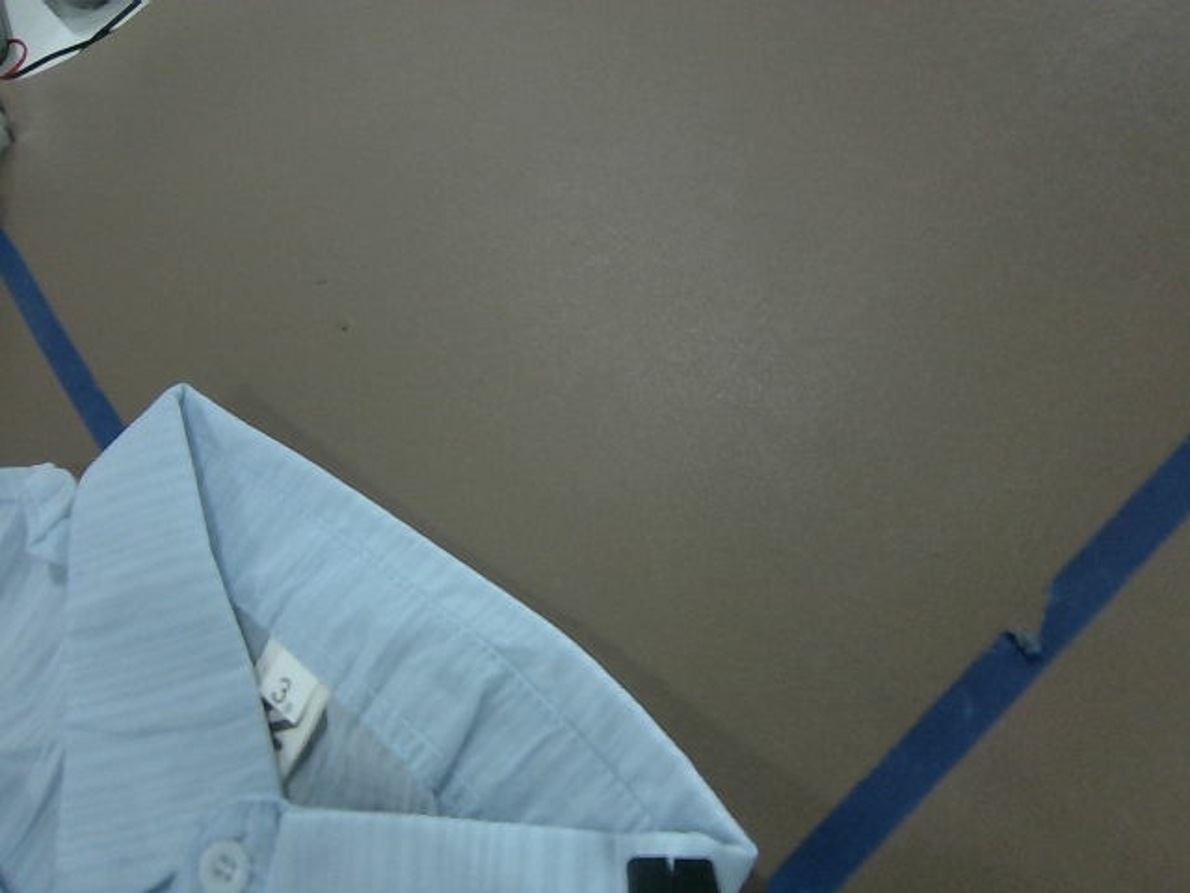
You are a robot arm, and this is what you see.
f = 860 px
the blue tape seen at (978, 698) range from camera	17 cm.
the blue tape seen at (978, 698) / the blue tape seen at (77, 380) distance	28 cm.
